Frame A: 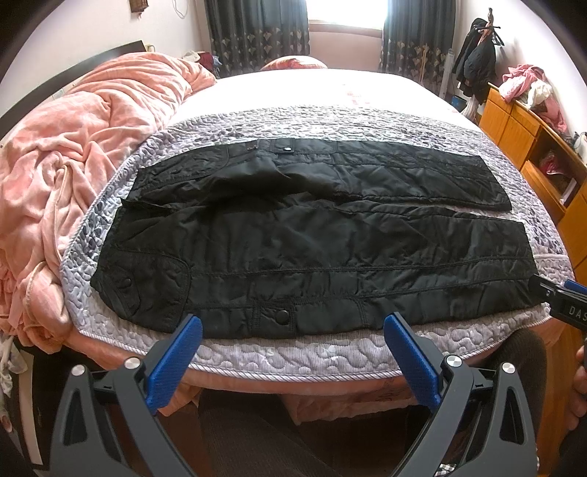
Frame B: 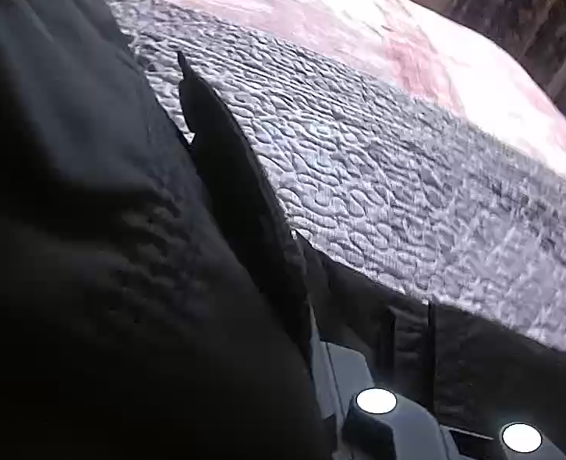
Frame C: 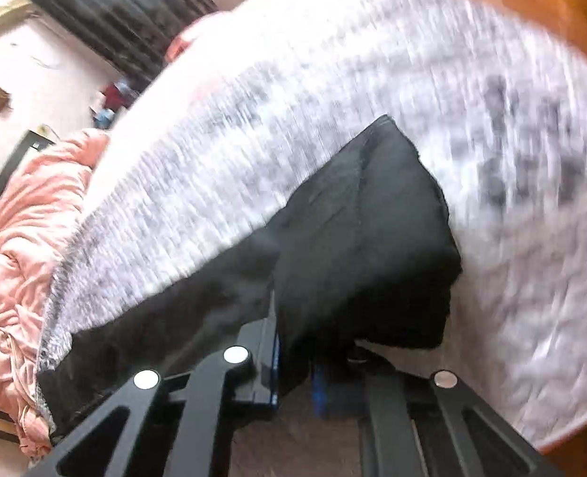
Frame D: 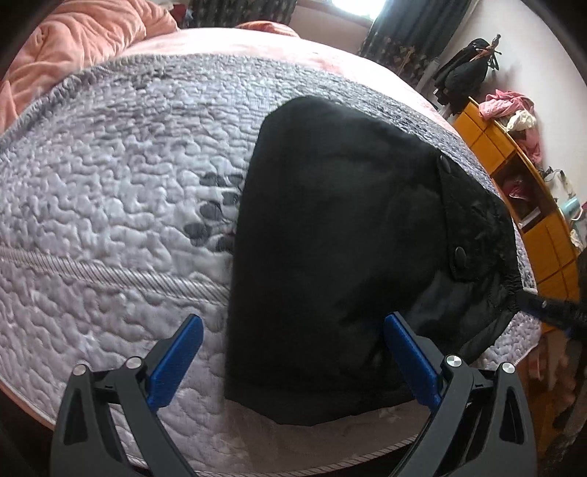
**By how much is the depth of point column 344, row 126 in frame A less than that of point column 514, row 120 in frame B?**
33.8 cm

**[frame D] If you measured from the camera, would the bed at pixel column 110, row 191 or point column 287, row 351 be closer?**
point column 287, row 351

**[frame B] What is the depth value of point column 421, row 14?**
roughly 126.3 cm

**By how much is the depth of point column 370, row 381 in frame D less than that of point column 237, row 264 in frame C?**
18.9 cm

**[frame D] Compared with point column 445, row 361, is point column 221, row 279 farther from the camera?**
yes

